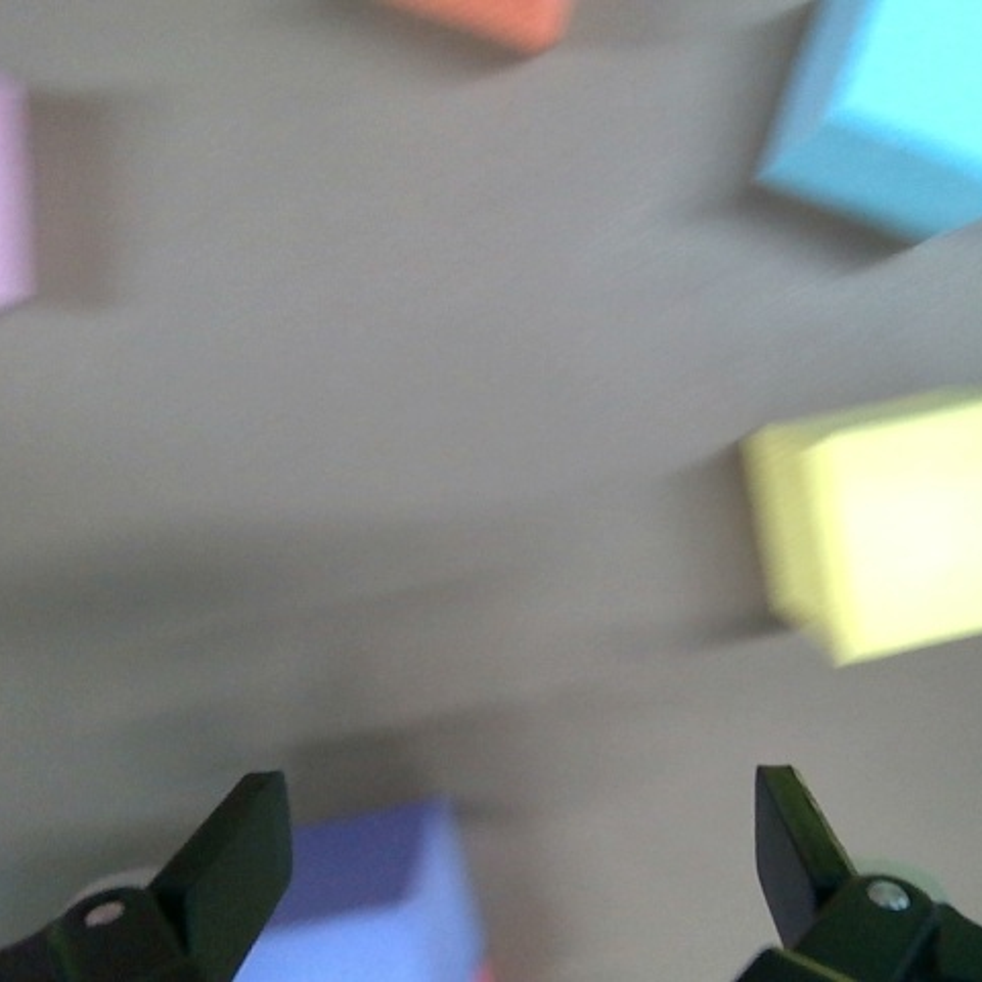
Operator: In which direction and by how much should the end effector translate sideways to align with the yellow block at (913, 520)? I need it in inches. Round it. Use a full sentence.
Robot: Measured left/right from the fingertips, the yellow block at (913, 520) sits 4 inches to the right.
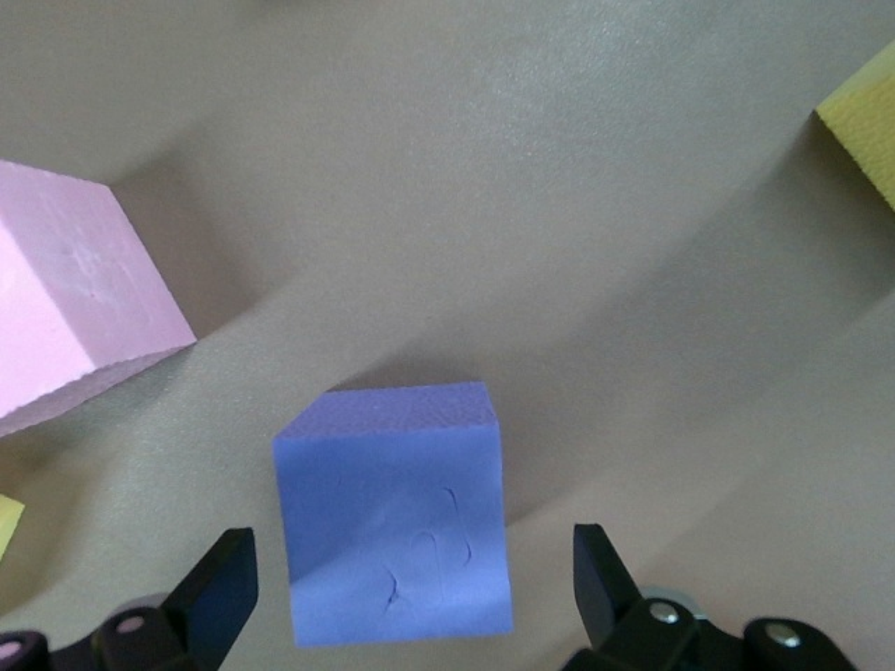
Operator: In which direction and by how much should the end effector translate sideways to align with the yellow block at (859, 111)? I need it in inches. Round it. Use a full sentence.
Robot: Measured left/right from the fingertips, the yellow block at (859, 111) sits 6 inches to the right.
